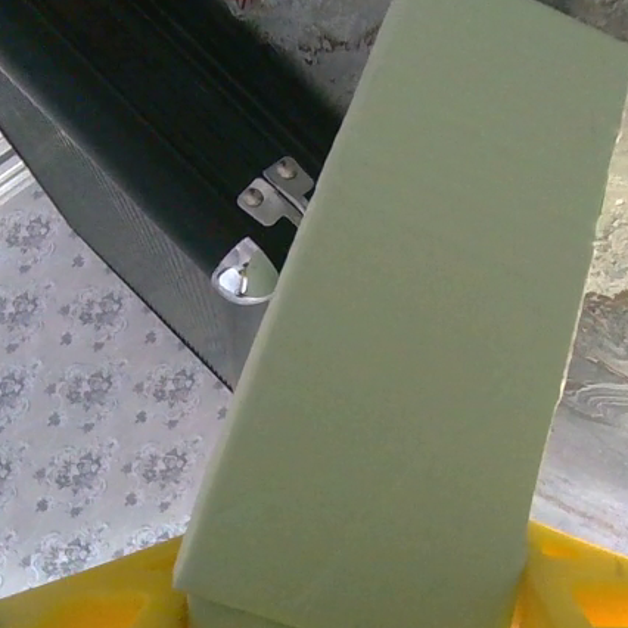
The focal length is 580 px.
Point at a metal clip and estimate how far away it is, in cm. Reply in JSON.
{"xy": [274, 196], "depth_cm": 16.7}
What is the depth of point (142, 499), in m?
0.607
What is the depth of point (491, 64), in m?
0.088
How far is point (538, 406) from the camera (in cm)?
7.8
